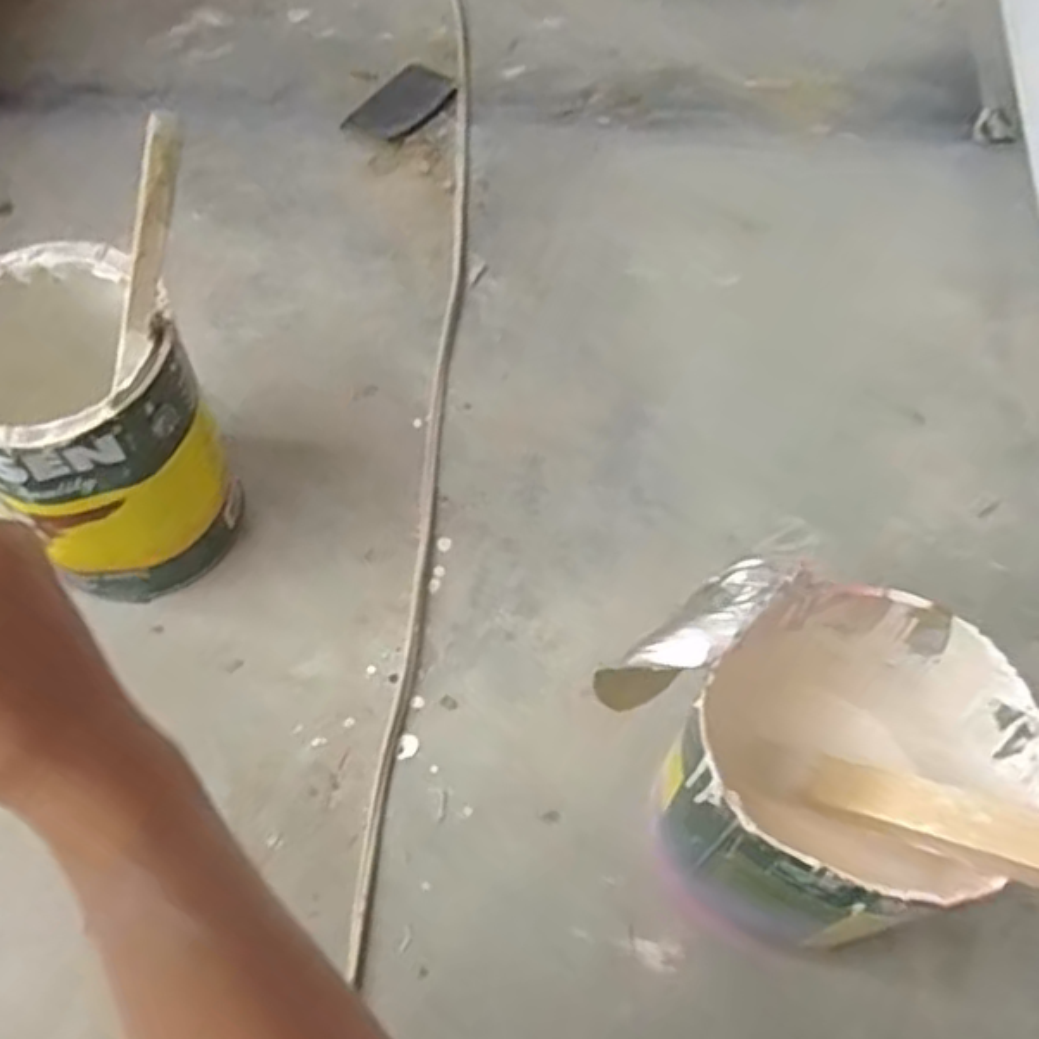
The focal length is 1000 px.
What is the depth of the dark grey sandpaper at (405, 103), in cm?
104.2
